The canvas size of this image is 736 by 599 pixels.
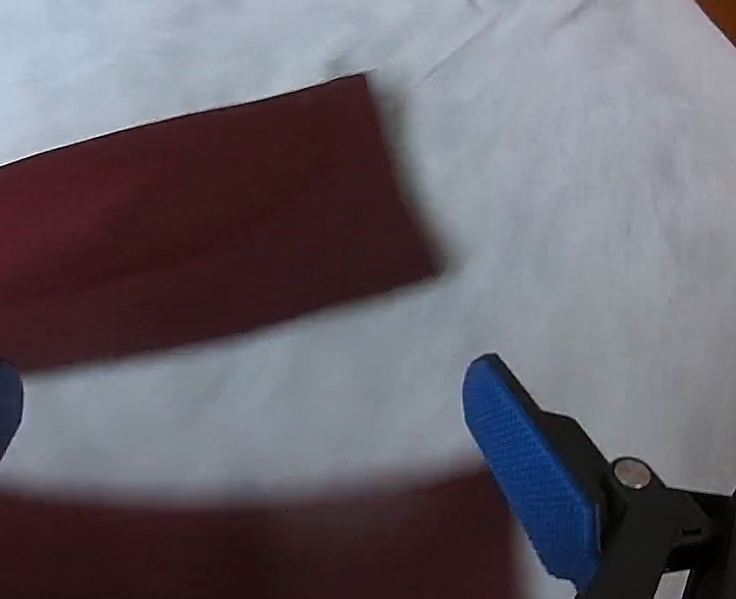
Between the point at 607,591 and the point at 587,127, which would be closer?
the point at 607,591

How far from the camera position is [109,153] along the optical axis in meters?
0.247

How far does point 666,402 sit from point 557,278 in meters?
0.085

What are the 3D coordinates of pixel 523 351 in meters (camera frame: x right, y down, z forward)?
(0.071, 0.025, 0.237)

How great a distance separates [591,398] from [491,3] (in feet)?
0.893

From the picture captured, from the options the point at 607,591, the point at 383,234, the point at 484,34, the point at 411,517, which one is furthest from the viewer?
the point at 484,34

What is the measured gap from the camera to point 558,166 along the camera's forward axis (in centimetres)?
27.9

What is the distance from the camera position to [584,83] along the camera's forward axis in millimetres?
309

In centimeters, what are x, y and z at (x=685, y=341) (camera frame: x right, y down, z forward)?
(16.6, 2.7, 24.4)

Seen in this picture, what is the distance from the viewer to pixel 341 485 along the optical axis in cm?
20.9

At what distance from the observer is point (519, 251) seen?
0.844ft

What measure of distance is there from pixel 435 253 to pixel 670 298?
0.433ft

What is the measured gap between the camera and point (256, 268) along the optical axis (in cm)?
23.6

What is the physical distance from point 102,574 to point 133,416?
72mm

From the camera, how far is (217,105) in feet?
0.929

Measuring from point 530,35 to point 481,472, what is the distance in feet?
0.904

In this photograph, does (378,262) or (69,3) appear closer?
(378,262)

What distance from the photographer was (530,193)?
271 millimetres

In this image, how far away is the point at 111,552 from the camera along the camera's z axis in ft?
0.603

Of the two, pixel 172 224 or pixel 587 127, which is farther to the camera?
pixel 587 127

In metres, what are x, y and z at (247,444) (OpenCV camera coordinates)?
(-0.047, 0.060, 0.212)

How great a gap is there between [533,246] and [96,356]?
213 mm

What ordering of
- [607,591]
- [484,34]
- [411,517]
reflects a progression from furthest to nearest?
[484,34]
[411,517]
[607,591]
